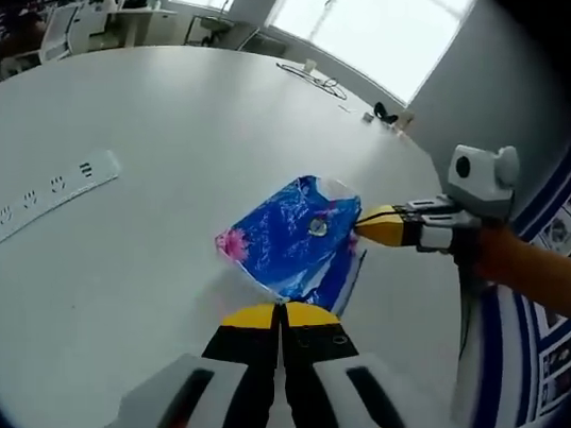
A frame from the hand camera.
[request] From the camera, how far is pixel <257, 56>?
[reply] 92.7 centimetres.
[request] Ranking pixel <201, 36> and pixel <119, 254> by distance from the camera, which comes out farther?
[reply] Pixel <201, 36>.
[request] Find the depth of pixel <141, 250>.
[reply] 16.9 centimetres.
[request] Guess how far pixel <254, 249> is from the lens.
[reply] 15.1 centimetres.
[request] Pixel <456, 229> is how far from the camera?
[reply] 17.6 centimetres.
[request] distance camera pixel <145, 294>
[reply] 14.8 centimetres.
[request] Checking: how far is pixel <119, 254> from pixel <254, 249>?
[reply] 12.4 centimetres.
